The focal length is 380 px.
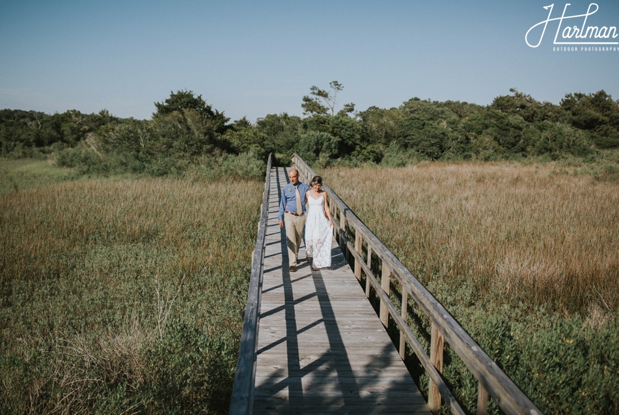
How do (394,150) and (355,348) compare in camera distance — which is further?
(394,150)

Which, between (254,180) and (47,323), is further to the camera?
(254,180)

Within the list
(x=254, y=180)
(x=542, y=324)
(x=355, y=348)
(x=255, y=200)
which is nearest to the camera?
(x=355, y=348)

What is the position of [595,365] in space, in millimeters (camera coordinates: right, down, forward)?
(2865, 1586, 3884)

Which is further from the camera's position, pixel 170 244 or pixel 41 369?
pixel 170 244

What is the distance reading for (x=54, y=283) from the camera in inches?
292

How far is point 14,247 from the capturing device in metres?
9.13

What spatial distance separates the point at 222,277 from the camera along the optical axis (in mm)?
7477

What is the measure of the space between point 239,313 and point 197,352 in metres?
1.39

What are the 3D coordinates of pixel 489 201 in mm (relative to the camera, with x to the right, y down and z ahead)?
(6137, -202, 13158)

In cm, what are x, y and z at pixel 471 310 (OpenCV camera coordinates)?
(245, 155, 581)

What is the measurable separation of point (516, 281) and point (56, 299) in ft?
26.3

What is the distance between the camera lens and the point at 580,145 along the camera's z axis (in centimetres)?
3055

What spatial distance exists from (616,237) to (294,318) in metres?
8.36

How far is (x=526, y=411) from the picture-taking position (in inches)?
76.6

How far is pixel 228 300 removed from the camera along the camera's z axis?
631cm

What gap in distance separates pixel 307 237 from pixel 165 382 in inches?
124

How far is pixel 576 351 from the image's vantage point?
435 cm

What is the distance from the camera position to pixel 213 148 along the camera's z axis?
27125 millimetres

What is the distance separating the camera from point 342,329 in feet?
15.2

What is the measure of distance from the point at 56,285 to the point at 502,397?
7924mm

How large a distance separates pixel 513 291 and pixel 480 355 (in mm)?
4581

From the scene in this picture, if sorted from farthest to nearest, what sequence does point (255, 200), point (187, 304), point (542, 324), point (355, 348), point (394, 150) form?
point (394, 150) > point (255, 200) > point (187, 304) > point (542, 324) > point (355, 348)
